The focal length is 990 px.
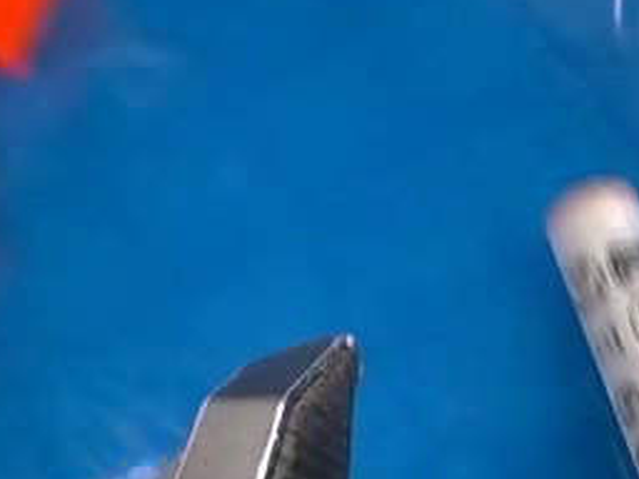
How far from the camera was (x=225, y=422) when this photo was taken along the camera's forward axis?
0.253 ft

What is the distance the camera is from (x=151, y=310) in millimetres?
159

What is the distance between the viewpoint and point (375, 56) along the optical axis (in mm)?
178

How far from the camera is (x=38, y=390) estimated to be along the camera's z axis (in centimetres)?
15.6

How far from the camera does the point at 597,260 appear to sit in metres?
0.137

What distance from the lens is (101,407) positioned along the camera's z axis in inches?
6.00

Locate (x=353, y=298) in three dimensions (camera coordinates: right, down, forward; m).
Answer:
(0.005, 0.009, 0.154)

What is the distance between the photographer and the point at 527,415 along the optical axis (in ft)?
0.458

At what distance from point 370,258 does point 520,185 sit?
0.089ft

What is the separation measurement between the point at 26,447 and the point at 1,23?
77 mm

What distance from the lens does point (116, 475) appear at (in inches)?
5.76

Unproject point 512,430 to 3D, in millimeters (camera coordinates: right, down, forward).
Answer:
(28, 28, 139)

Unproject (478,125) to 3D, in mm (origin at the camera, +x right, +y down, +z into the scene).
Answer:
(27, -19, 167)

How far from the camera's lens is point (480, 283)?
0.497 ft
